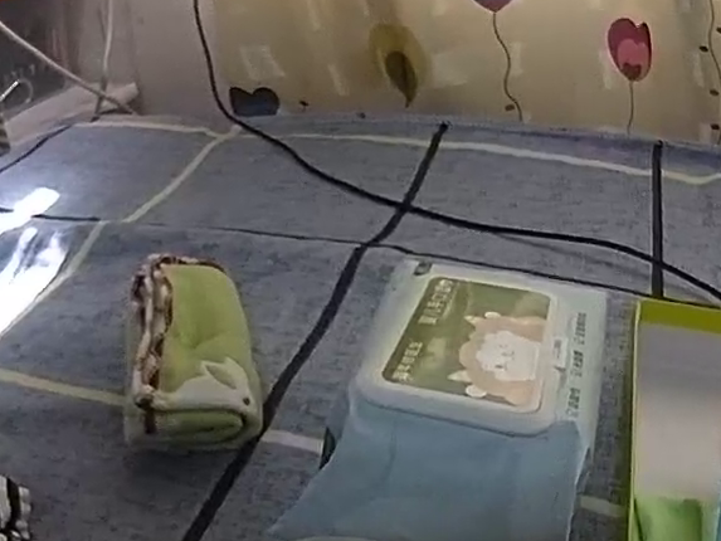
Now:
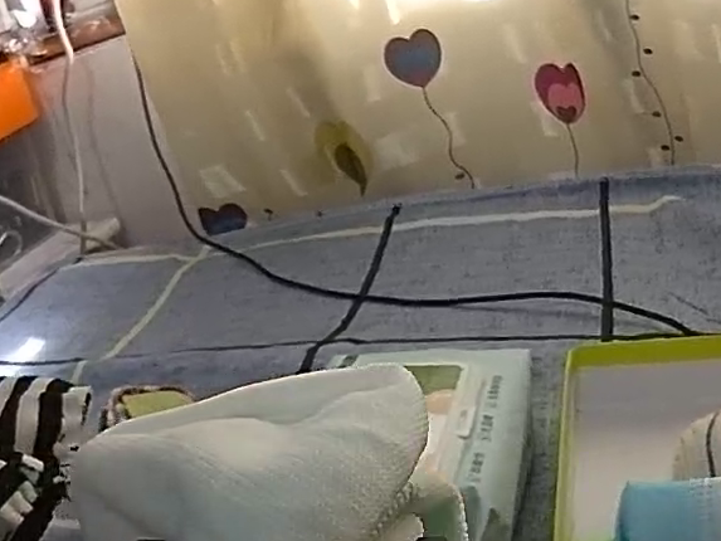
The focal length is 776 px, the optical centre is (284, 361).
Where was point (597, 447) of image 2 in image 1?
[656, 404]
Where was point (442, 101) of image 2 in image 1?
[510, 29]
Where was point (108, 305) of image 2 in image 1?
[127, 168]
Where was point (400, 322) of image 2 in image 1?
[446, 239]
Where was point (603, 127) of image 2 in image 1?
[662, 92]
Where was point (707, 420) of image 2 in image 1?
out of view
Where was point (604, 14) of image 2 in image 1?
out of view
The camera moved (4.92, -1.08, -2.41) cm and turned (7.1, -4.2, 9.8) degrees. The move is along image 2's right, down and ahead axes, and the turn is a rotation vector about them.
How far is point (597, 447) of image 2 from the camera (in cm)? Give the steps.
Same point in image 1: (656, 404)
Lens distortion: too large to triangulate
Depth ≈ 32.0 cm
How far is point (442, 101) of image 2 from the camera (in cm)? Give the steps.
Same point in image 1: (510, 29)
Lens distortion: too large to triangulate
Depth ≈ 58.1 cm
